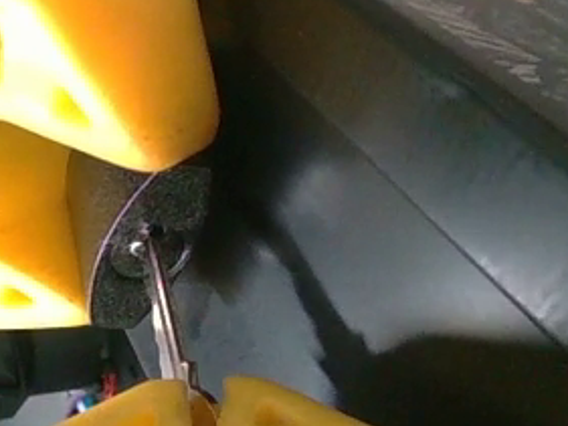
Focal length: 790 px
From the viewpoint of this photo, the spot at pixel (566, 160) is 7.4 cm away.
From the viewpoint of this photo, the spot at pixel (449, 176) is 8.3 cm away.
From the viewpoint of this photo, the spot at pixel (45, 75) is 9.1 cm away.
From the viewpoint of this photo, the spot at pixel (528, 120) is 7.7 cm away.
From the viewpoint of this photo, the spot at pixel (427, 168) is 8.6 cm away.
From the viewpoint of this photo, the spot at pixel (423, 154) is 8.6 cm away.
